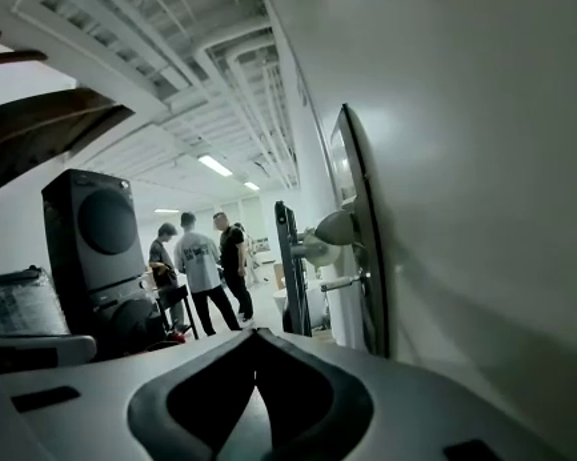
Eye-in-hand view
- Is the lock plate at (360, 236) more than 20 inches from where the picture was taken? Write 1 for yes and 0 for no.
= 0
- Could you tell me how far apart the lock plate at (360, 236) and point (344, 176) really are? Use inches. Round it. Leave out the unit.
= 3
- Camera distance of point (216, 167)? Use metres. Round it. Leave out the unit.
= 3.14
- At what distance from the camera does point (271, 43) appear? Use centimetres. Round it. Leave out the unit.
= 103
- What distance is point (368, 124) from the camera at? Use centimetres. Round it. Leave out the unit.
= 16
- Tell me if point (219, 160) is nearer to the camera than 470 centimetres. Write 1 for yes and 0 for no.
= 1
